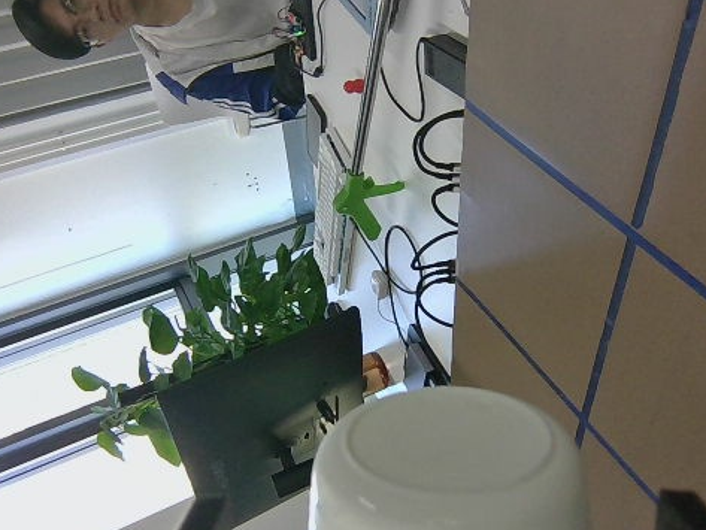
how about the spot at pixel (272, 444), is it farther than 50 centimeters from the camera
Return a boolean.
True

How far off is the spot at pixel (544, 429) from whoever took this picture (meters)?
0.142 meters

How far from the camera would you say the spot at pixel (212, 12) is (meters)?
1.438 meters

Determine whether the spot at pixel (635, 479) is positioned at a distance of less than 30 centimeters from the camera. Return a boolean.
False

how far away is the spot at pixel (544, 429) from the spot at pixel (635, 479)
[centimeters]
57.1 centimeters

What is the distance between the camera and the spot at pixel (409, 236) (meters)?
1.119 meters

